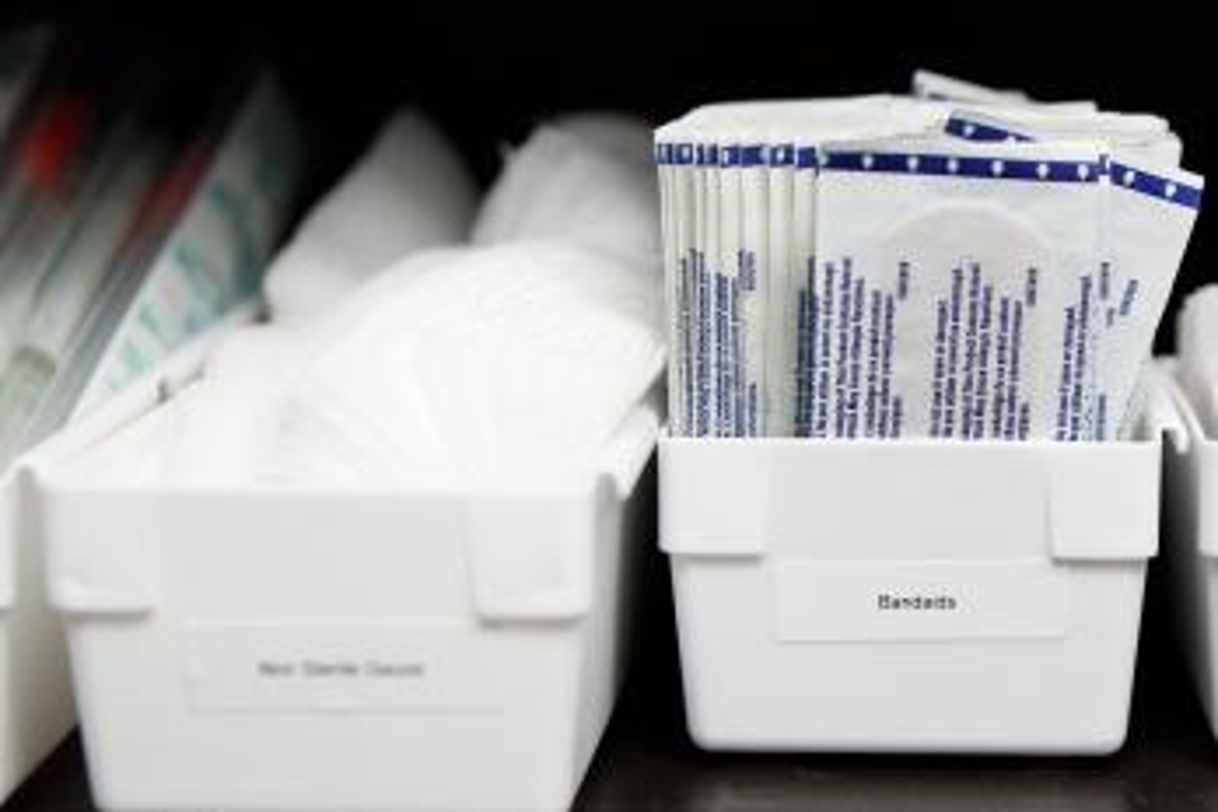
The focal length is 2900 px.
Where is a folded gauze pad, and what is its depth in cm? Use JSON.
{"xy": [470, 372], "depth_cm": 62.5}
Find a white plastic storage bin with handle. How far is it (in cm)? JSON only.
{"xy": [344, 638], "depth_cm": 59.1}
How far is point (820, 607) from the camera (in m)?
0.621
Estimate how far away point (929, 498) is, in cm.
61.4
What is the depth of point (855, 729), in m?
0.631
